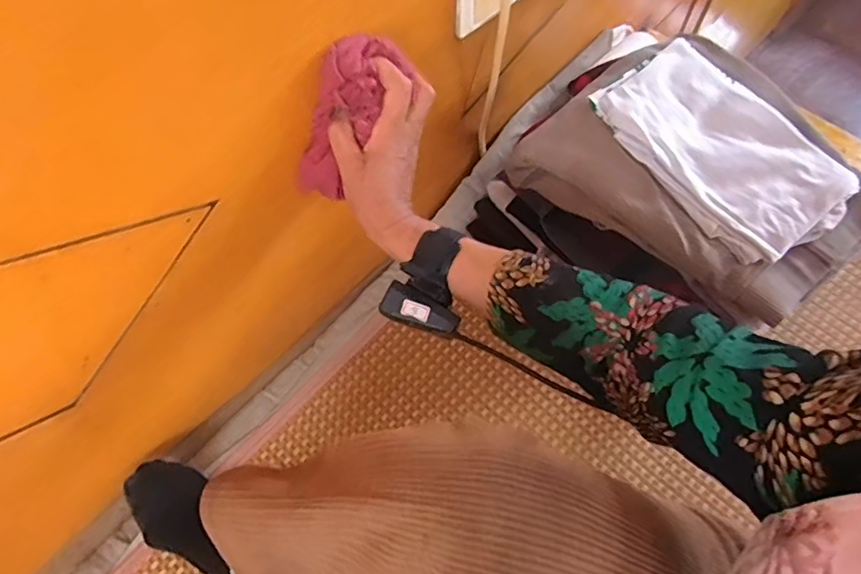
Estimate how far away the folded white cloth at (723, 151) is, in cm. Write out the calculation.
Edges: (622, 76), (818, 237)
Real span: about 26.1 cm
Span in the image = sqrt((818 - 622)^2 + (237 - 76)^2) = 254 px
Focal length: about 550 px
Depth = focal length * real span / span in the image = 550 * 26.1 / 254 = 56.5 cm
